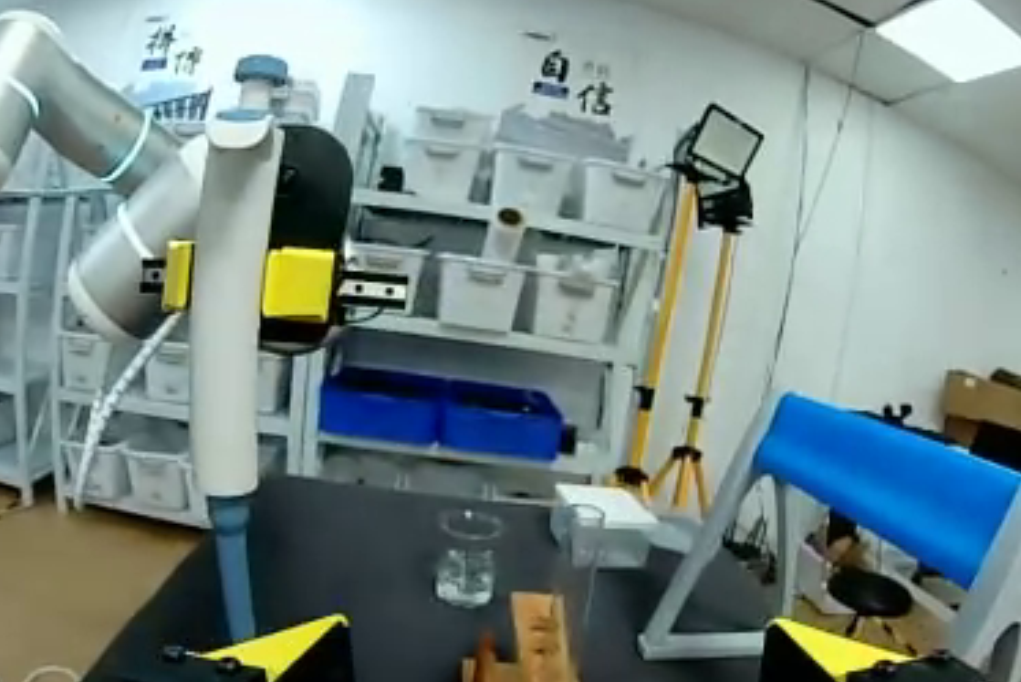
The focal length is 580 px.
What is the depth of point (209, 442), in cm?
15.8
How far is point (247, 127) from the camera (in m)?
0.12
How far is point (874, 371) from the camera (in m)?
2.85
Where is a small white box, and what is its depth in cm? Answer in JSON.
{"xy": [529, 179], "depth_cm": 188.6}
